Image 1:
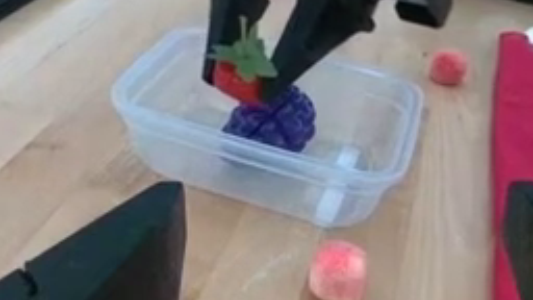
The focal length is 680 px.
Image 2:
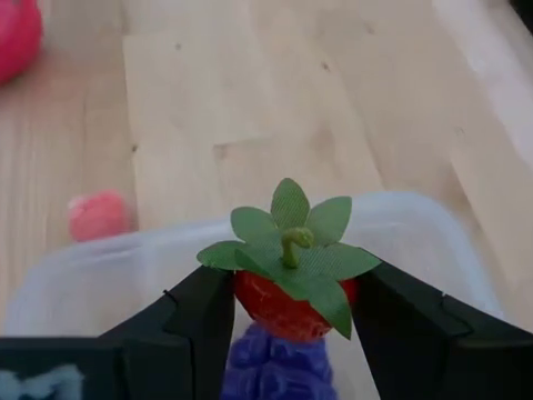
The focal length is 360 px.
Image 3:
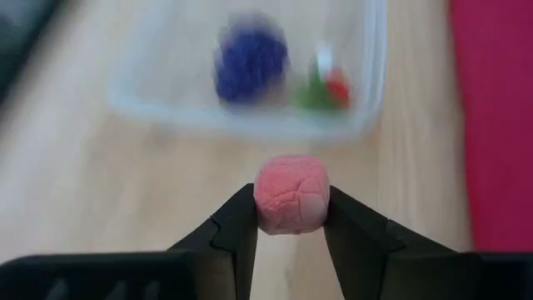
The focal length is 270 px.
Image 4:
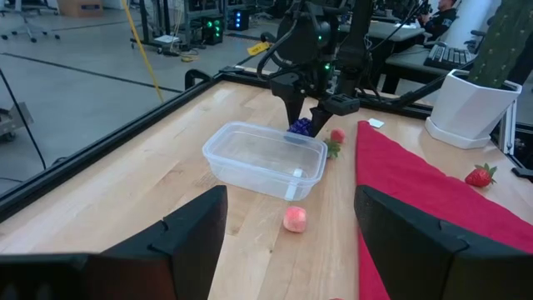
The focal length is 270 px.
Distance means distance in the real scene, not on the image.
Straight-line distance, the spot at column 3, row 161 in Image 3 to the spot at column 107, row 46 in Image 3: 14.7 centimeters.
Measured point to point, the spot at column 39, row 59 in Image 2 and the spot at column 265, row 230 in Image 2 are 22.5 centimeters apart.
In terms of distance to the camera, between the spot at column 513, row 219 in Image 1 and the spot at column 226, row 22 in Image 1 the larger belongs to the spot at column 226, row 22 in Image 1.
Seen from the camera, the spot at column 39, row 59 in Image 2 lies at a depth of 22.8 centimeters.
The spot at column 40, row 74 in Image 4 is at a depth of 300.8 centimeters.
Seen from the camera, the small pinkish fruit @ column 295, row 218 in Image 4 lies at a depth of 32.4 centimeters.
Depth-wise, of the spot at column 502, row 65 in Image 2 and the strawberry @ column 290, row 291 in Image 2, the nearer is the strawberry @ column 290, row 291 in Image 2.
